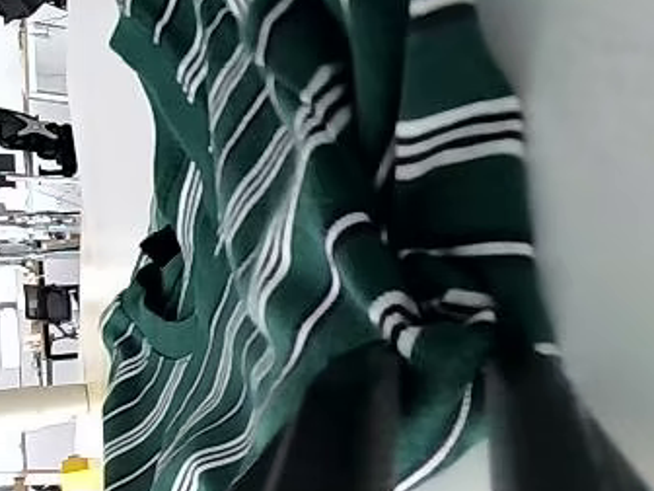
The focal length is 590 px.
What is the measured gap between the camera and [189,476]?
21.4cm

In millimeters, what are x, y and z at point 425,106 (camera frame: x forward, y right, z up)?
(92, 15, 22)

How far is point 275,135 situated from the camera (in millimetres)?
152

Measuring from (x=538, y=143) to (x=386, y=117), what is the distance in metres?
0.028

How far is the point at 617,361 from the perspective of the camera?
0.079 metres

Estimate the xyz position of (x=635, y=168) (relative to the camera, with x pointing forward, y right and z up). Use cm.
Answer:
(7.7, 4.3, 1.1)

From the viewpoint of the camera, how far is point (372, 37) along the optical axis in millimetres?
100

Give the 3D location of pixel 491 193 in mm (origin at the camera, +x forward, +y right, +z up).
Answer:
(86, 24, 8)

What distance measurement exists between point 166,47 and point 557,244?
19.5 cm

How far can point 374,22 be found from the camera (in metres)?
0.099

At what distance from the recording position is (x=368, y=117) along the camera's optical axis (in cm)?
10.5

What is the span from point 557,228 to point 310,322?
61 mm

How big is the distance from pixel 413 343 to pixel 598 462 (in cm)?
3.5

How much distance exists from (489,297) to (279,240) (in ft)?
0.226

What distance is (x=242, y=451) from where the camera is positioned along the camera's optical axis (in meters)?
0.187

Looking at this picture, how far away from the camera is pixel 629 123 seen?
78 mm

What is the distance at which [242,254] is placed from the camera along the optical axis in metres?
0.168
